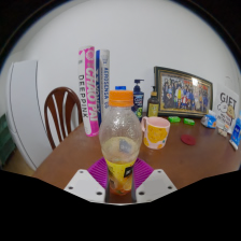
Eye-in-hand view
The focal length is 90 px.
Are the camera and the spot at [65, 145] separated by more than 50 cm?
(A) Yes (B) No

B

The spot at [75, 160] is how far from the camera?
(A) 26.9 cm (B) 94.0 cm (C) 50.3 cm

A

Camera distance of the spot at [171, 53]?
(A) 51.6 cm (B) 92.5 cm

A

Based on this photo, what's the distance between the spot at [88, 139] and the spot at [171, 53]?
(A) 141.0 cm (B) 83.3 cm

B

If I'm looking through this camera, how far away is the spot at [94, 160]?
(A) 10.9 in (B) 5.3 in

A

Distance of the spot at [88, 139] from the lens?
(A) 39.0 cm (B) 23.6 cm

A

